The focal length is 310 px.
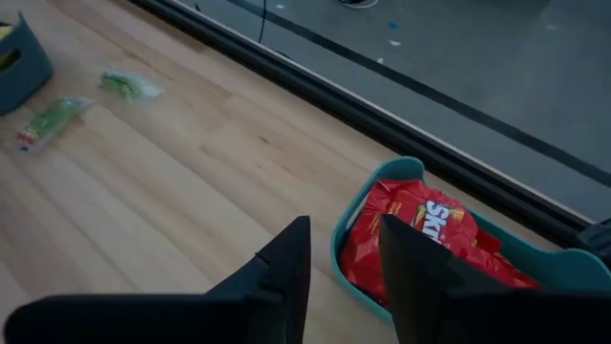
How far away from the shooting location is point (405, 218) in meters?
0.199

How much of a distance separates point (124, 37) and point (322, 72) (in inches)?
49.27

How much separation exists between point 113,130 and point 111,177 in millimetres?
55

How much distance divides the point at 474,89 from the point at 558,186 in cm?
56.6

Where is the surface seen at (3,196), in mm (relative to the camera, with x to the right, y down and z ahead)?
(-261, 19, 263)

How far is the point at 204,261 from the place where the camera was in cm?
23.8

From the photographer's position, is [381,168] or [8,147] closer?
[381,168]

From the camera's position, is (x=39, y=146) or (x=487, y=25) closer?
(x=39, y=146)

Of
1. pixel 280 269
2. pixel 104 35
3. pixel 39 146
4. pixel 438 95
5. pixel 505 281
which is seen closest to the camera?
pixel 280 269

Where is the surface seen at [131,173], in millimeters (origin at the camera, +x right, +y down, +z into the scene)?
(-159, -1, 277)

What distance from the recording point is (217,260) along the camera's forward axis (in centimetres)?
23.8

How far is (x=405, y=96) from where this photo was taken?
1458 millimetres

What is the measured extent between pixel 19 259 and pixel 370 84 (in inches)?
57.18

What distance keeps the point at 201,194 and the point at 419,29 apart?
5.962 feet

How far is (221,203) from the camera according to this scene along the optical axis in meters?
0.263

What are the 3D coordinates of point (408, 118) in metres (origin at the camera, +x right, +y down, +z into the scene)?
(0.447, -0.251, 1.390)

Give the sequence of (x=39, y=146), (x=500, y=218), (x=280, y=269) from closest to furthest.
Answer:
(x=280, y=269) → (x=500, y=218) → (x=39, y=146)

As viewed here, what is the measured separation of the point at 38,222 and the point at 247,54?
0.244 metres

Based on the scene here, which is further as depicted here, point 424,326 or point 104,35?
point 104,35

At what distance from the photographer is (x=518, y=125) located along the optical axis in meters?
1.378

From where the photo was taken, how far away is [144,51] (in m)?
0.362

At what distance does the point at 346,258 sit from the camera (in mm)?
198

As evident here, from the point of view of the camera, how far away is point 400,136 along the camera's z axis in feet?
0.942
